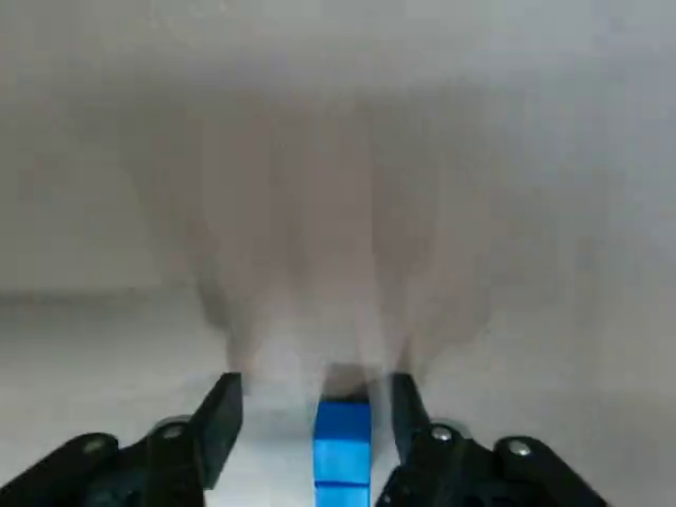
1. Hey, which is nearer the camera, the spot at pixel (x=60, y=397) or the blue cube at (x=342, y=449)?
The blue cube at (x=342, y=449) is closer to the camera.
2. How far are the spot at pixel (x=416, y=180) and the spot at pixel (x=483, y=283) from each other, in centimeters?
Estimated: 4.2 centimeters.
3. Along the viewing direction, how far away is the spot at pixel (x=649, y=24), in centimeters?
11.0 centimeters.
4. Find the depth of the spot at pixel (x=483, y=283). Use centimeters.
13.7 centimeters.
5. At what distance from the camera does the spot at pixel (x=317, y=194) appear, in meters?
0.131 meters.
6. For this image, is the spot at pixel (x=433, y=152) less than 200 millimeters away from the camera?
Yep.
